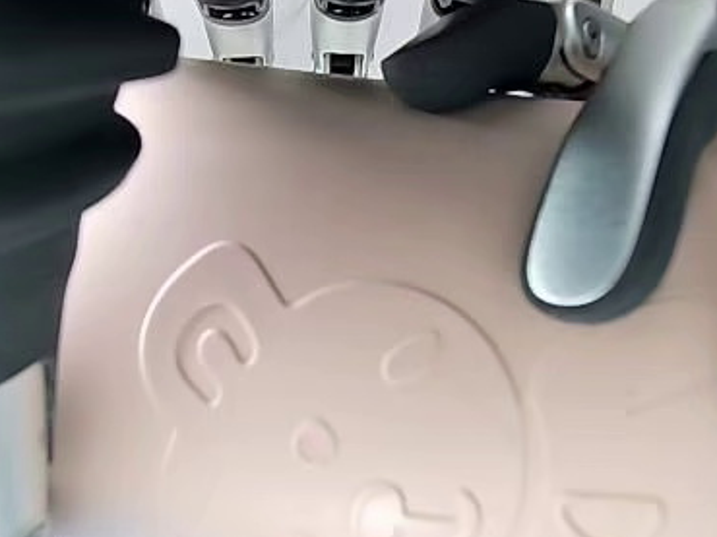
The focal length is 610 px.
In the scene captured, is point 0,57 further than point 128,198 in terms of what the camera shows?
No

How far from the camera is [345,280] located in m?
0.096

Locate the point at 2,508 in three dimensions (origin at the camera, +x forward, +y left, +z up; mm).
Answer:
(75, 45, -30)

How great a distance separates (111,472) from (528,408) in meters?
0.067

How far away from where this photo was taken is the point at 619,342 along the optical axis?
9.0cm

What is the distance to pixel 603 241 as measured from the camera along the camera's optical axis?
7.7 centimetres

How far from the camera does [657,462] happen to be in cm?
9.9

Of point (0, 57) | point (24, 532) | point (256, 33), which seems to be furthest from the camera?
point (256, 33)

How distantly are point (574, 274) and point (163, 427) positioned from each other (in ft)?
0.215

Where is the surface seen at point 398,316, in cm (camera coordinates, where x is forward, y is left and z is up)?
(9.5, -0.6, -0.7)

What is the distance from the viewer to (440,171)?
9.5cm

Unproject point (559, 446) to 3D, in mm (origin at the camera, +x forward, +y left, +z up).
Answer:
(98, -29, -26)

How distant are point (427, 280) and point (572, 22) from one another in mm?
48

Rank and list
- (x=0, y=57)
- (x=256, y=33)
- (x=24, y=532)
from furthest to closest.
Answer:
1. (x=256, y=33)
2. (x=24, y=532)
3. (x=0, y=57)

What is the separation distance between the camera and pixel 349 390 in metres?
0.096

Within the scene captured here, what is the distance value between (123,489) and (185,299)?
34 millimetres

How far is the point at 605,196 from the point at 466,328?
0.026 metres

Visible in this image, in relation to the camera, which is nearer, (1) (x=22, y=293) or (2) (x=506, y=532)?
(1) (x=22, y=293)

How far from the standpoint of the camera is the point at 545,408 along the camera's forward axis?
95 millimetres

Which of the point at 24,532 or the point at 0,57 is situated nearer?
the point at 0,57

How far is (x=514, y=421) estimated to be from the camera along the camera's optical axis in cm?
9.6

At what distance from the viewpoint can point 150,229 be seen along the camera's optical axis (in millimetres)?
95

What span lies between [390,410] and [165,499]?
0.040 m
